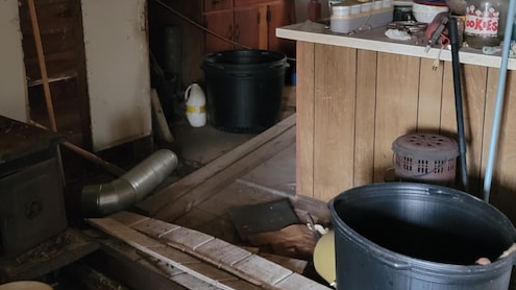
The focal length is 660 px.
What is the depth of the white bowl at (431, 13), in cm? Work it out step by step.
Endpoints: (411, 6), (447, 10)
Physical size ≈ 14.9 cm
Size in pixels = √((447 − 411)² + (10 − 6)²) = 36 px
Distance from the camera = focal length × physical size / size in pixels = 660 × 14.9 / 36 = 273.2 cm
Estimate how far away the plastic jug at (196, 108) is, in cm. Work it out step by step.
Endpoints: (194, 83), (197, 127)
Physical size ≈ 29.8 cm
Size in pixels = √((197 − 194)² + (127 − 83)²) = 44 px
Distance from the camera = focal length × physical size / size in pixels = 660 × 29.8 / 44 = 447.0 cm
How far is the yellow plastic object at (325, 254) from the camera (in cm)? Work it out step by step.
Endpoints: (328, 230), (330, 285)
Physical size ≈ 20.6 cm
Size in pixels = √((330 − 328)² + (285 − 230)²) = 55 px
Distance from the camera = focal length × physical size / size in pixels = 660 × 20.6 / 55 = 247.2 cm
